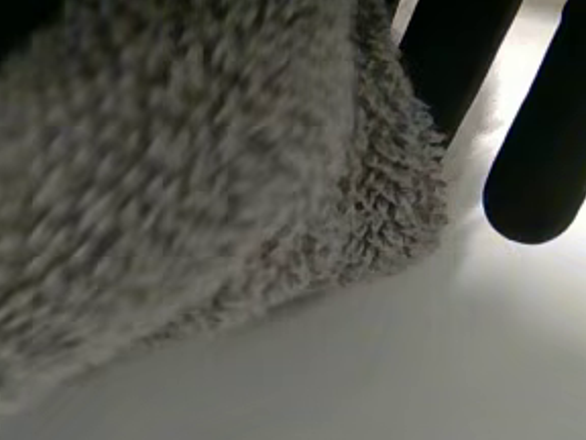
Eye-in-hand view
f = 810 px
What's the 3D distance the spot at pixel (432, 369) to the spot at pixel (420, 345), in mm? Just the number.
9
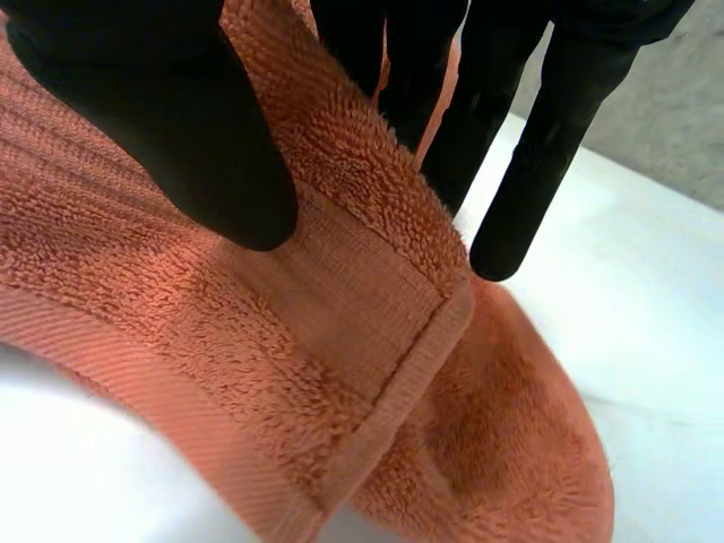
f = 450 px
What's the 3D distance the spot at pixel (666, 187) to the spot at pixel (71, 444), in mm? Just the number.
665
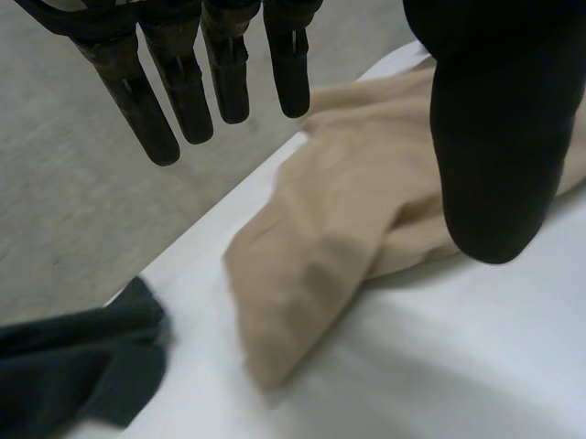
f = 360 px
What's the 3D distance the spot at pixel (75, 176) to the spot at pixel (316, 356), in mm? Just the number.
514
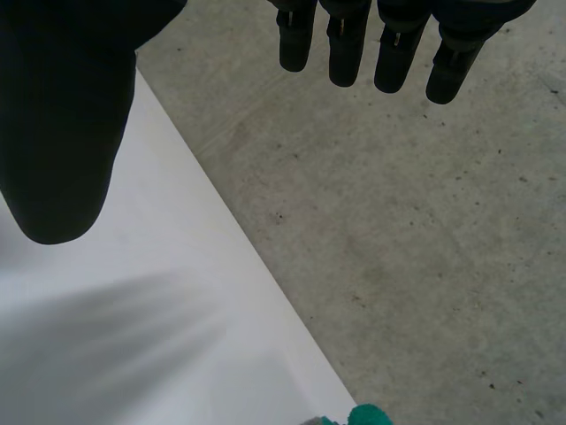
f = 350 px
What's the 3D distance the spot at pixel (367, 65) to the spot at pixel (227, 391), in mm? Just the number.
569
